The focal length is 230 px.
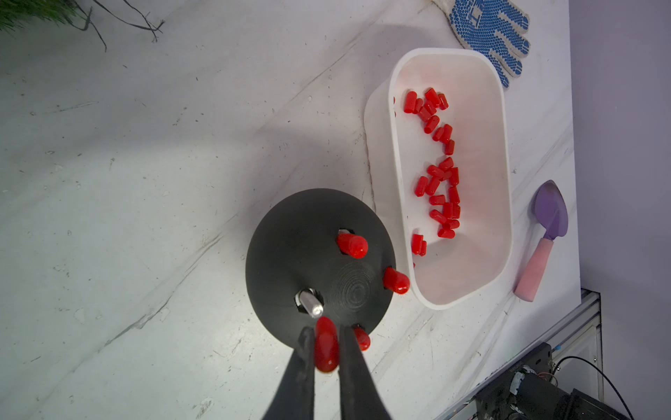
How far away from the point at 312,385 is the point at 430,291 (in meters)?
0.225

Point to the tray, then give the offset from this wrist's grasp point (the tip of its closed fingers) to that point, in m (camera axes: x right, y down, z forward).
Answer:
(379,163), offset (0.052, -0.093, 0.152)

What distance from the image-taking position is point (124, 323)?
19.5 cm

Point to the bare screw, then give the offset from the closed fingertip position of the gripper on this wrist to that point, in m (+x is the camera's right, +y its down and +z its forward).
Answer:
(311, 303), offset (-0.010, -0.001, 0.035)

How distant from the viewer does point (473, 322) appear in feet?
1.206

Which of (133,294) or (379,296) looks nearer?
(379,296)

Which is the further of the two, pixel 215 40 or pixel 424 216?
pixel 424 216

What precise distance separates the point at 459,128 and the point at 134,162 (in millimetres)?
362

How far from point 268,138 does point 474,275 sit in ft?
0.920

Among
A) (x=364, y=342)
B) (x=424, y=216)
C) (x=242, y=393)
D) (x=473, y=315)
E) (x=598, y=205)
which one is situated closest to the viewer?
(x=364, y=342)

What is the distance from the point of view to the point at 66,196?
17.7cm

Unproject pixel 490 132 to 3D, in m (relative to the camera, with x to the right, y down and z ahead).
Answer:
(0.194, -0.084, 0.285)

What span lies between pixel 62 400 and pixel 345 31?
0.399 meters

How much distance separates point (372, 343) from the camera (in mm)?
294

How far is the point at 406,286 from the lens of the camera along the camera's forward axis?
0.145m

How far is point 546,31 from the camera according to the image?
1.347ft

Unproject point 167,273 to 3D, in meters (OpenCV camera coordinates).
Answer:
(-0.141, 0.054, 0.205)

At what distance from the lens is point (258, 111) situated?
228 millimetres

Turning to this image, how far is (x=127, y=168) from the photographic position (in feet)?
0.626
